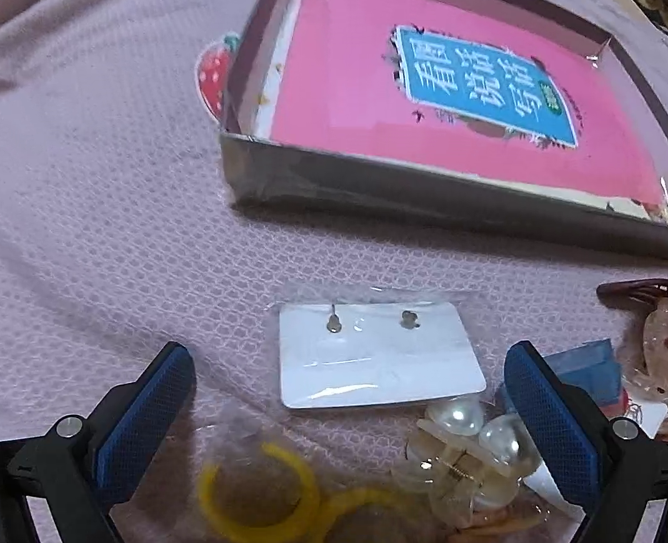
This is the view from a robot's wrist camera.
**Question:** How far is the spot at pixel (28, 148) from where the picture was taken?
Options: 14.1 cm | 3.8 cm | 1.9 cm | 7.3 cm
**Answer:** 14.1 cm

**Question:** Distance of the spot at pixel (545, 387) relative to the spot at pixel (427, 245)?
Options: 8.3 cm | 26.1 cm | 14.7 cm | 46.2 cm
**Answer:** 8.3 cm

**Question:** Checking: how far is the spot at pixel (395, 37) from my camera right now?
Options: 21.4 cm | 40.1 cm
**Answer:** 21.4 cm

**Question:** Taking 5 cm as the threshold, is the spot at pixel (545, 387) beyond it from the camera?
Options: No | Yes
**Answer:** Yes

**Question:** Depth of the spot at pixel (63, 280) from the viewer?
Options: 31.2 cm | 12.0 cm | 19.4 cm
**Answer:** 12.0 cm

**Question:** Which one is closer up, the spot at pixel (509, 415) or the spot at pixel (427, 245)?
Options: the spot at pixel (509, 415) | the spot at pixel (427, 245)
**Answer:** the spot at pixel (509, 415)

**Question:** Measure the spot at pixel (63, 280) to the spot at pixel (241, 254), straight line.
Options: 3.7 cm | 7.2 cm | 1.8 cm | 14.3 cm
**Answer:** 7.2 cm

